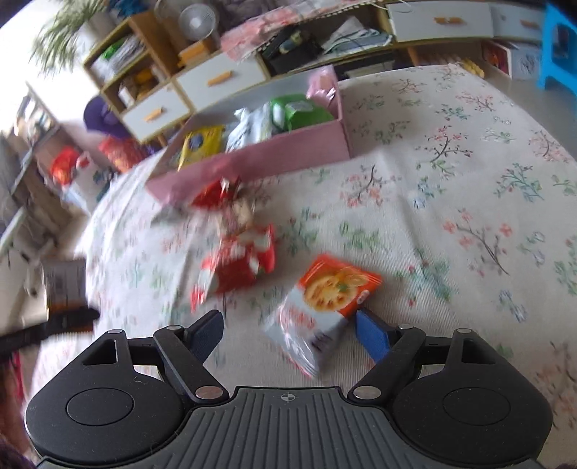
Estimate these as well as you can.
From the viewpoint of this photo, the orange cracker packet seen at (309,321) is sixteen centimetres away.
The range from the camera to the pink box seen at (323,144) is twenty-four centimetres.
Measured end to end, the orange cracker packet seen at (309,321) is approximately seven centimetres.
